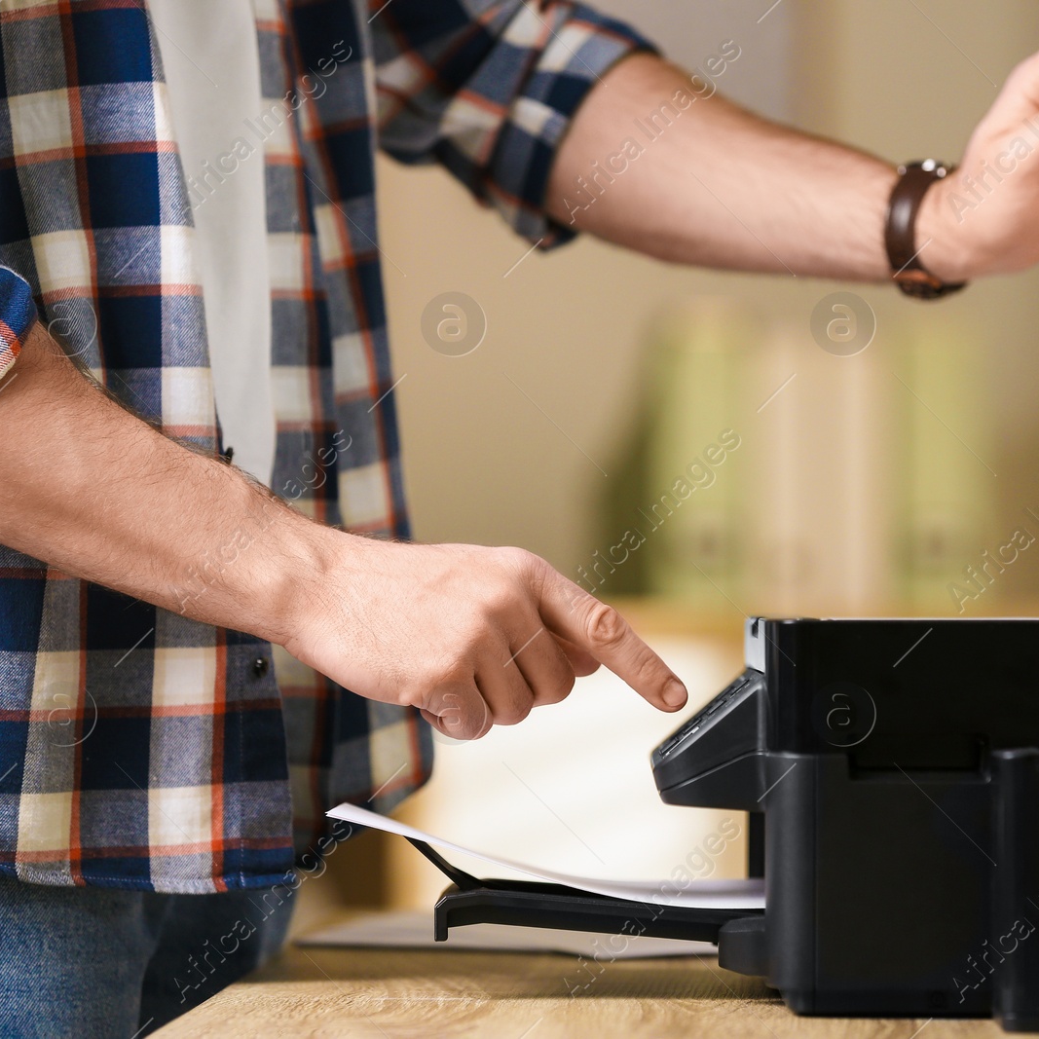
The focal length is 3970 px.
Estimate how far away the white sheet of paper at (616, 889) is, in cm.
180.7
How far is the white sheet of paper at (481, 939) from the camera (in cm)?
194.2
